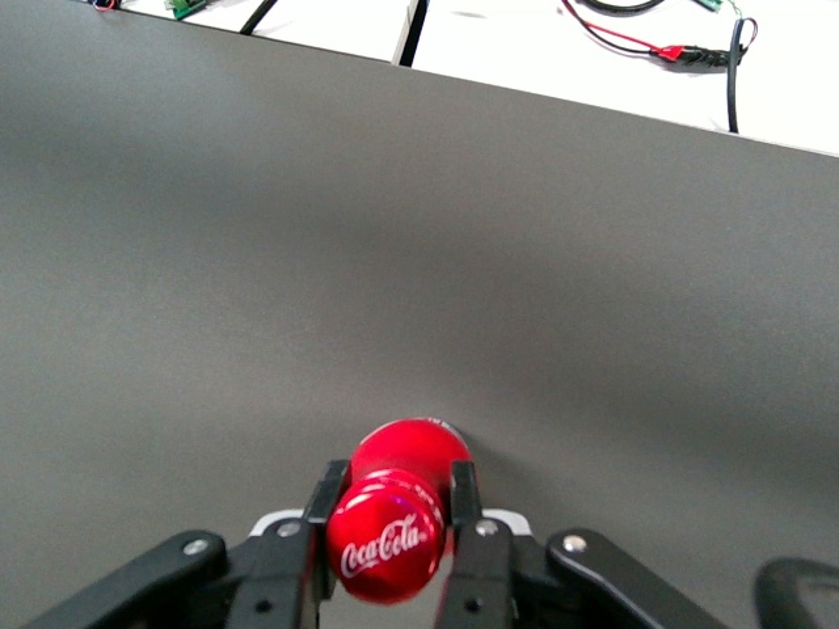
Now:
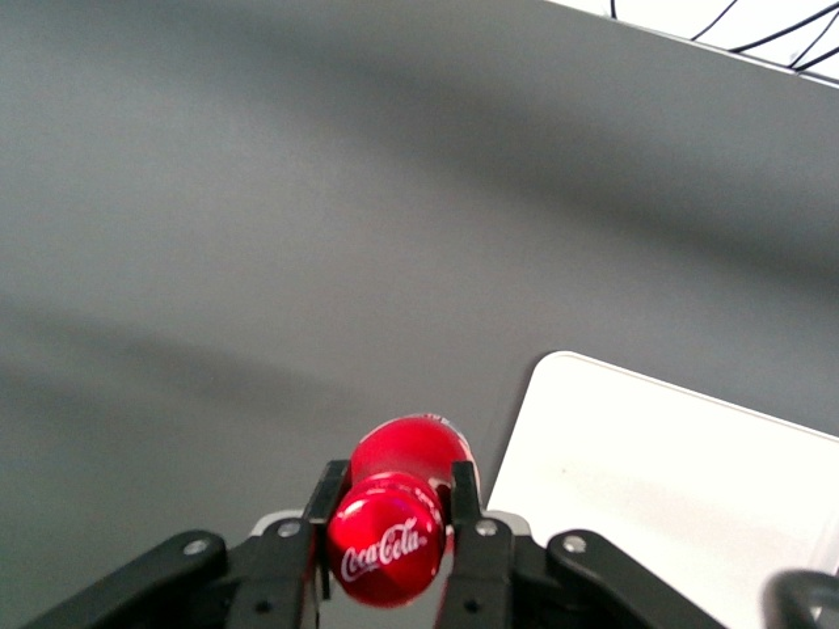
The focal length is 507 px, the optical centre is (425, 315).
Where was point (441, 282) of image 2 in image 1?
hidden
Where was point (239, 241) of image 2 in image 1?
[100, 536]
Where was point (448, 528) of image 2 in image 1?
moved
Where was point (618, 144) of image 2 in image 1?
[785, 329]
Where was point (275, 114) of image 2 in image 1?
[182, 304]
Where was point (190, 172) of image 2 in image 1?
[25, 408]
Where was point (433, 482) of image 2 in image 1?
moved
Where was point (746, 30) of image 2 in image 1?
out of view
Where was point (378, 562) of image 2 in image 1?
moved
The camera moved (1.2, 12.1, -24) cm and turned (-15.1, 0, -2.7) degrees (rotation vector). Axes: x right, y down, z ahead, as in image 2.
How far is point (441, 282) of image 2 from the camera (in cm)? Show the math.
In image 1: hidden, so can't triangulate
Depth by eye ≈ 54.8 cm
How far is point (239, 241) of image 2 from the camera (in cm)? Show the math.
In image 1: (100, 536)
Lens distortion: small
Without the rotation = (100, 536) rotated by (15.1, 0, 2.7) degrees = (116, 376)
Parallax in y = 376 − 241 = 135 px
Pixels from centre = 376 − 315 = 61 px
Depth = (focal length × move down − pixels from centre × move ahead) ÷ parallax = (507 × 12.1 − 61 × (-24)) ÷ 135 = (6134.7 − (-1464)) ÷ 135 = 7598.7 ÷ 135 = 56.3 cm
